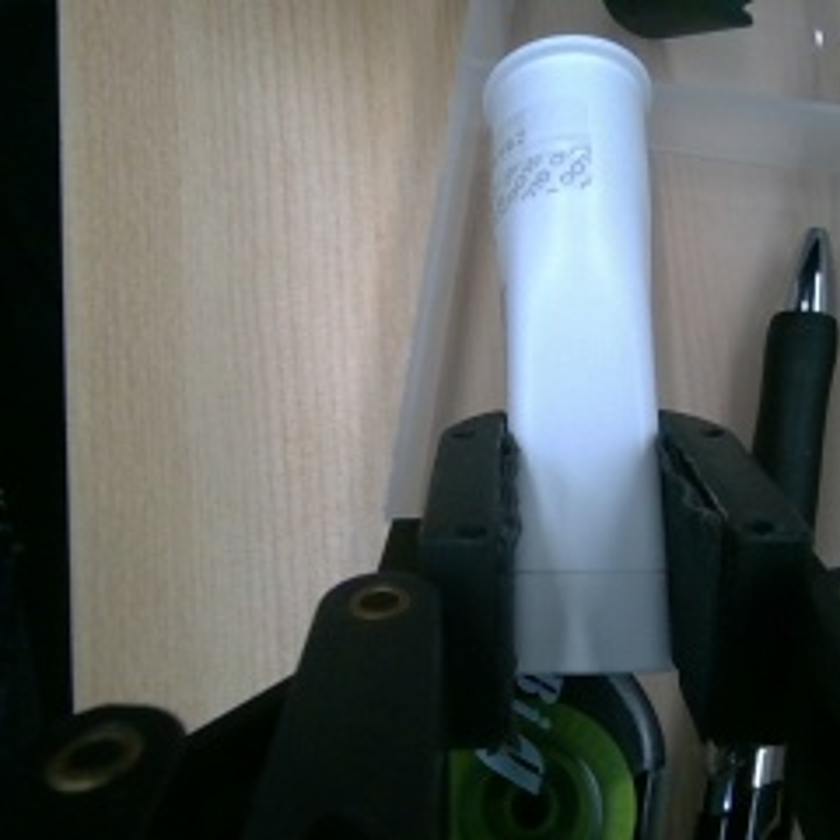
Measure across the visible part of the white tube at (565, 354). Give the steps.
Actual span: about 1.7 cm
Edges: (507, 357), (651, 352)
Span in the image = sqrt((651 - 507)^2 + (357 - 352)^2) = 144 px
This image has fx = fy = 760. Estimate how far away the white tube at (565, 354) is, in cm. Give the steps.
Depth = focal length * actual span / span in the image = 760 * 1.7 / 144 = 9.0 cm
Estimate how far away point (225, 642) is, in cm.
12.9
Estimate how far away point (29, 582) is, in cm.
16.9
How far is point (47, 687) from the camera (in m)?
0.168
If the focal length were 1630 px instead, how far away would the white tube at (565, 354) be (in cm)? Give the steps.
Depth = focal length * actual span / span in the image = 1630 * 1.7 / 144 = 19.2 cm
